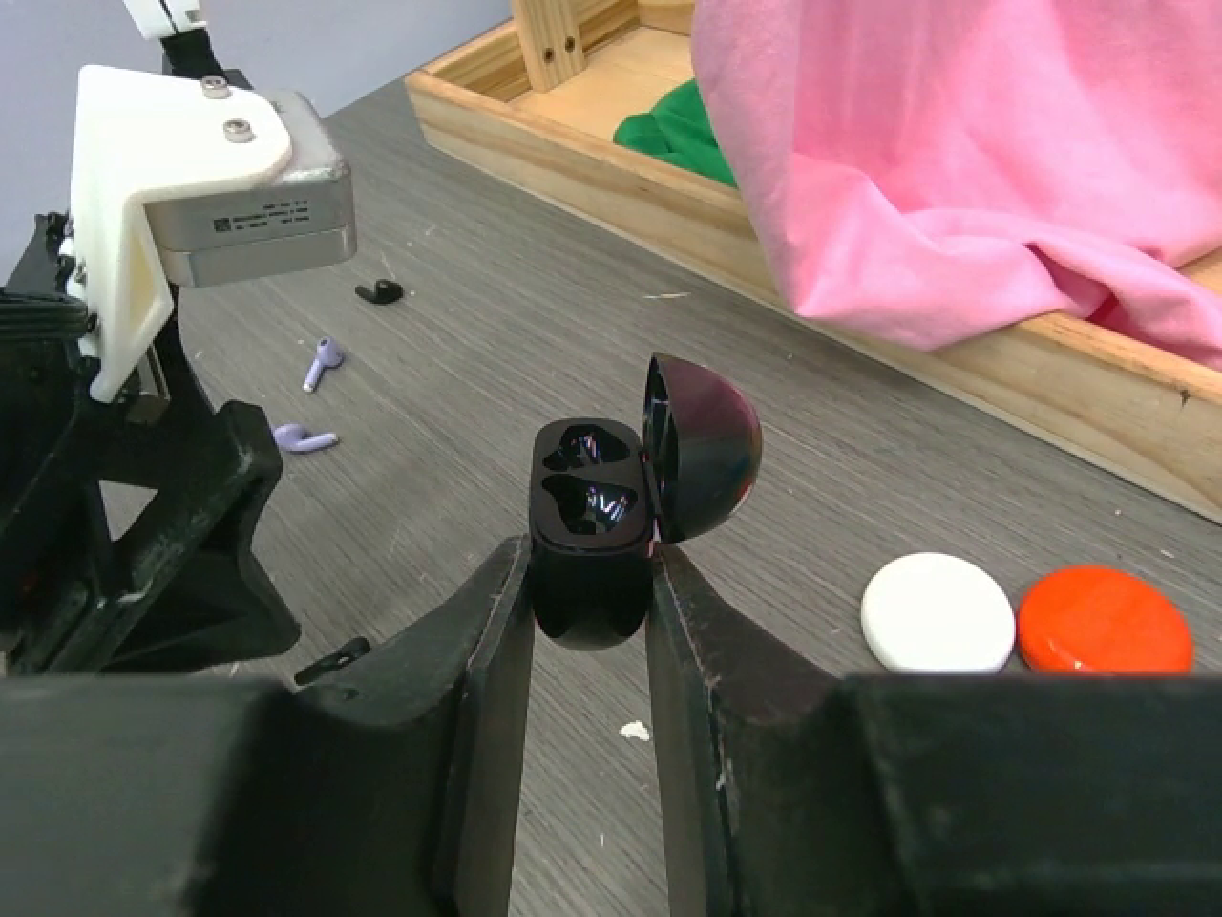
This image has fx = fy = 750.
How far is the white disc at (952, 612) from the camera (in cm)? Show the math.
Actual size ≈ 4.8 cm
Edge pixels: (862, 612), (1012, 612)
Size in the image = 1012 - 862 = 150 px
Depth = focal length · actual size / size in the image = 750 · 4.8 / 150 = 24.0 cm
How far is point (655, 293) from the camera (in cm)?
41.7
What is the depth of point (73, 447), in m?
0.167
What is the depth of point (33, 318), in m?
0.168
